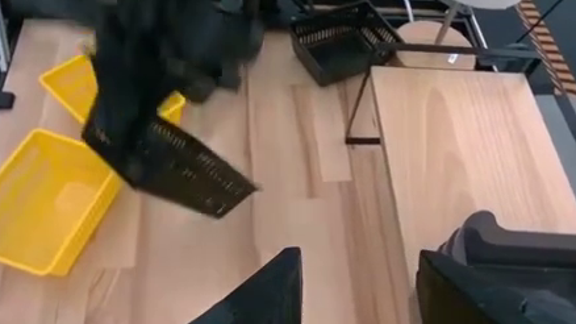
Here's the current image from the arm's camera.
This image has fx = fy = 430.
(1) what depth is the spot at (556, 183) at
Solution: 419 millimetres.
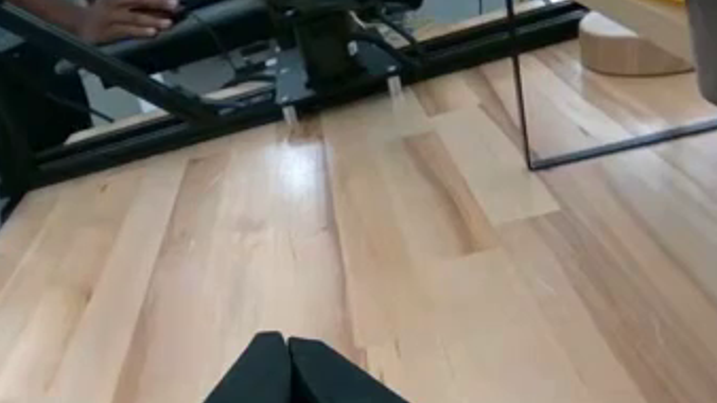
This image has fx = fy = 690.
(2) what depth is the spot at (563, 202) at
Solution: 448 millimetres.
